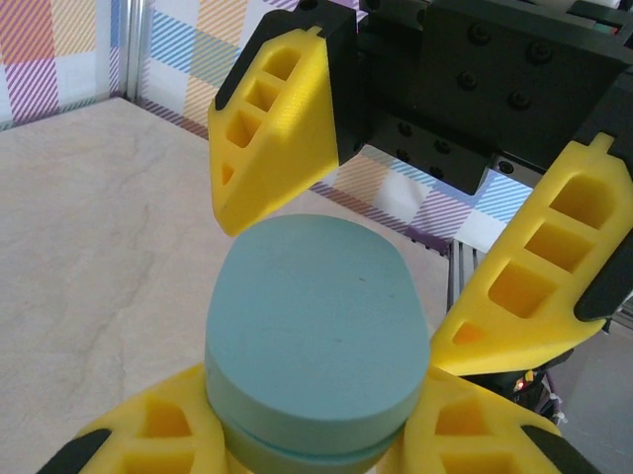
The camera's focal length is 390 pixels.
### Of the spot at 372,218 and the spot at 563,364, which has the smaller depth?
the spot at 563,364

### The spot at 368,109 is further than the spot at 506,285 by how much in centimeters? Roughly is fine.
7 cm

### Depth to the spot at 530,76, please. Answer in centimeters. Roughly is fine.
10 cm

